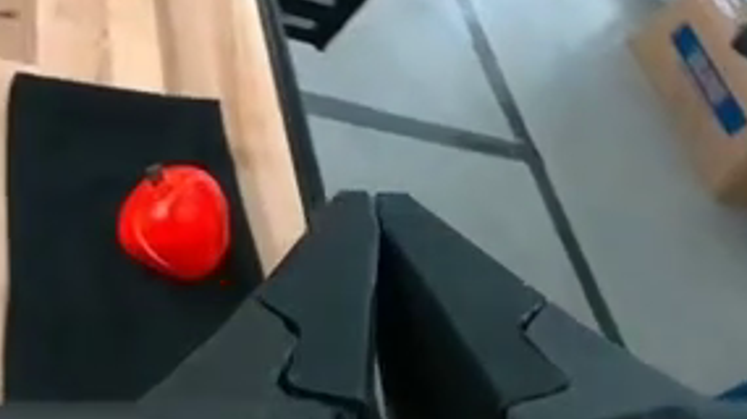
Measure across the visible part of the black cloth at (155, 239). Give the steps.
Actual size ≈ 13.9 cm
Edges: (8, 238), (251, 241)
Apparent size = √((251 − 8)² + (241 − 238)²) = 243 px
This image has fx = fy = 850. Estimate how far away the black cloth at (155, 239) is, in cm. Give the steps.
Distance = focal length × actual size ÷ apparent size = 850 × 13.9 ÷ 243 = 48.6 cm
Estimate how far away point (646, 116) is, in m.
3.080
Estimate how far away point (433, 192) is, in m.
2.128
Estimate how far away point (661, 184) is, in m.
2.834
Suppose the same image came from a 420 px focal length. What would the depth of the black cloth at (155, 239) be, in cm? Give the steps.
Distance = focal length × actual size ÷ apparent size = 420 × 13.9 ÷ 243 = 24.0 cm
